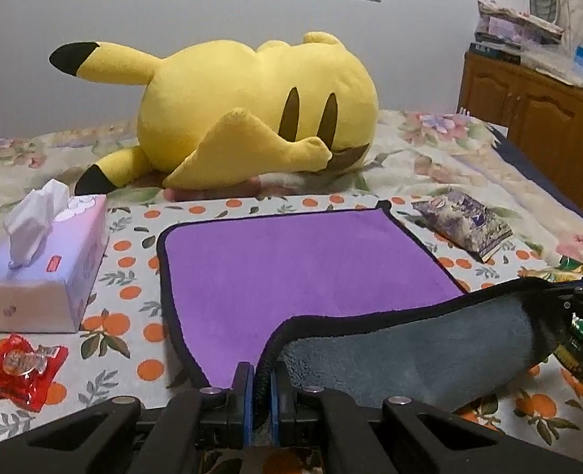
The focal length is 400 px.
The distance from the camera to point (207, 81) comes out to fifty-three centimetres.
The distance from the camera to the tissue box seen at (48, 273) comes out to twenty-seven centimetres.
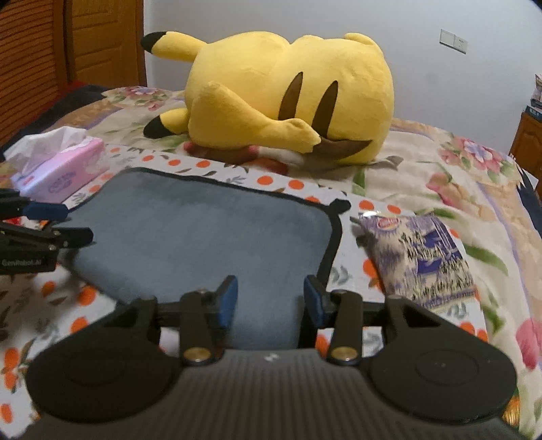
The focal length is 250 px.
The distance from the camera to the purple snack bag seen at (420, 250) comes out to twenty-one centimetres.
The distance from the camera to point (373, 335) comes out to seventeen centimetres.
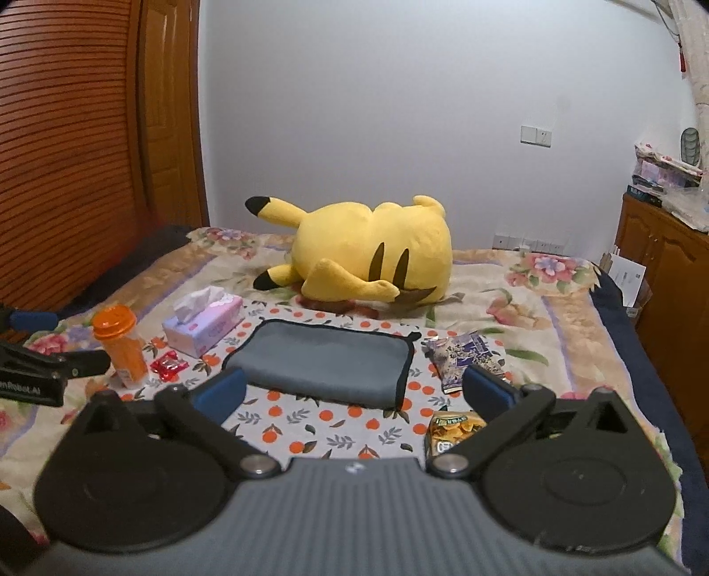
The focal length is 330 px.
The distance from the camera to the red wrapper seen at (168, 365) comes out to fifty-two centimetres.
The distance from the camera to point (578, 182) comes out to one hundred forty-three centimetres.
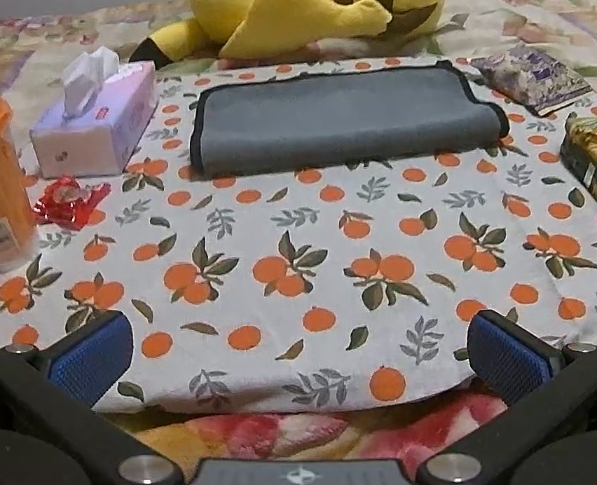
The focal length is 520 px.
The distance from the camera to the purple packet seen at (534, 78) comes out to fifty-four centimetres.
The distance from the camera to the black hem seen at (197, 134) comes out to forty-nine centimetres.
